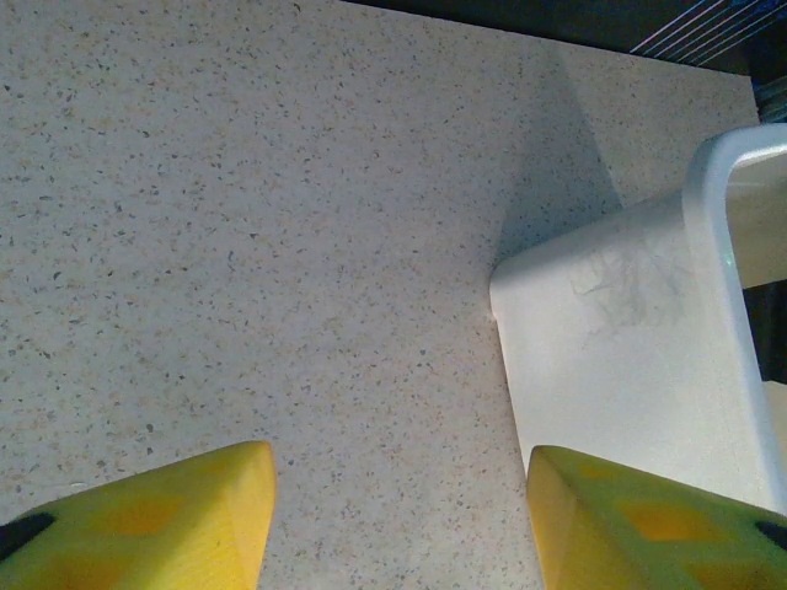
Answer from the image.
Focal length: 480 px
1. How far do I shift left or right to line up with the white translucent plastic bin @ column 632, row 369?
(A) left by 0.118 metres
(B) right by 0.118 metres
(B)
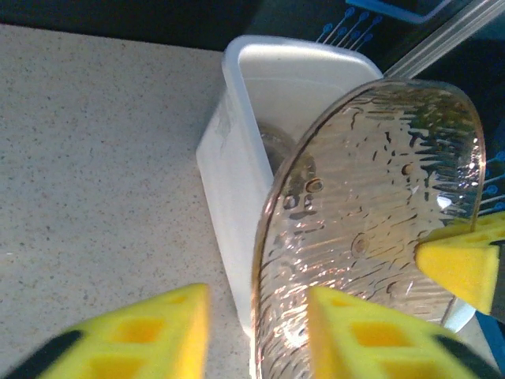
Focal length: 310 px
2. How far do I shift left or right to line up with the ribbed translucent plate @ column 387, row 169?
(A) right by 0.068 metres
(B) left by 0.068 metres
(A)
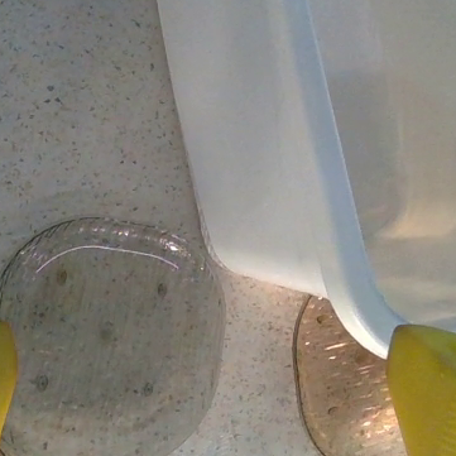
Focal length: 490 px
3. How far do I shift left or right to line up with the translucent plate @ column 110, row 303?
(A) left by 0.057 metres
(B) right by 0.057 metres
(A)
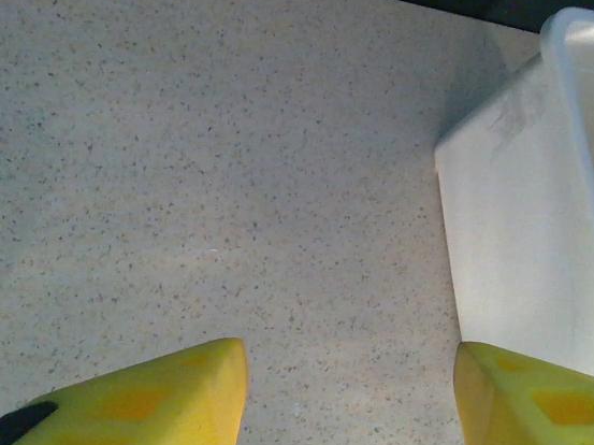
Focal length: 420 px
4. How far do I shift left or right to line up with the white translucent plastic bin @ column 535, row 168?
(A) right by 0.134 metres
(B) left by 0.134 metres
(A)
